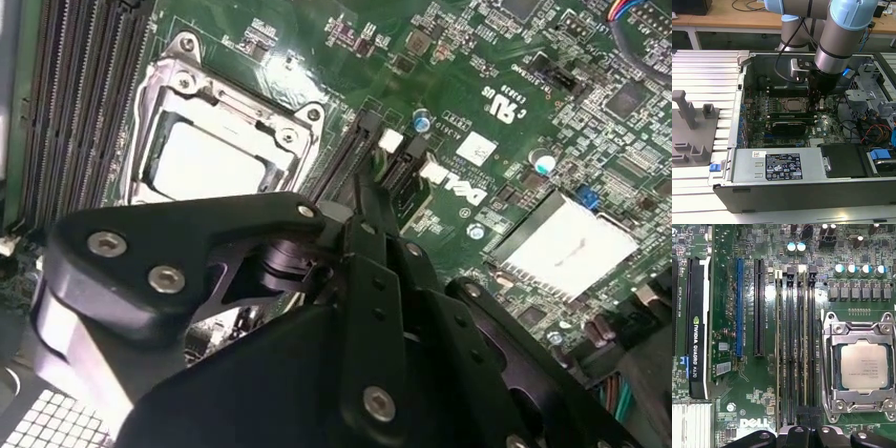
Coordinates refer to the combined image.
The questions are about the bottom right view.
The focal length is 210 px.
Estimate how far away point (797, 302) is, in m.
0.20
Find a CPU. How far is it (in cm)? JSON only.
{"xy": [862, 367], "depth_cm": 19.0}
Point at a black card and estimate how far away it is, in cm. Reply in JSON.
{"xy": [698, 327], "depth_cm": 12.5}
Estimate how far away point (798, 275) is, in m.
0.19
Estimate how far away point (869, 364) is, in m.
0.19
